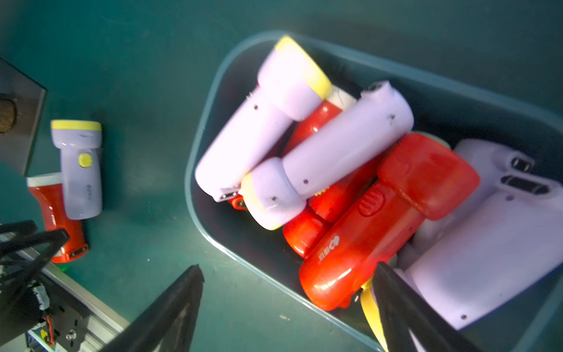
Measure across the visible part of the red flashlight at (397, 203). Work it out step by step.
Real size ≈ 12.0 cm
Edges: (305, 293), (452, 151)
Apparent size = √((452 − 305)² + (293 − 151)²) = 204 px
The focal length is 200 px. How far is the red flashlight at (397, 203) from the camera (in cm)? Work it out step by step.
Depth = focal length × real size ÷ apparent size = 200 × 12.0 ÷ 204 = 11.8 cm
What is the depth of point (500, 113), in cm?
11.4
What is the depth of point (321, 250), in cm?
13.7
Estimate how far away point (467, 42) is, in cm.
16.8
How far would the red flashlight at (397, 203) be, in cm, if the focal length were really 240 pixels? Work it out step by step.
Depth = focal length × real size ÷ apparent size = 240 × 12.0 ÷ 204 = 14.1 cm
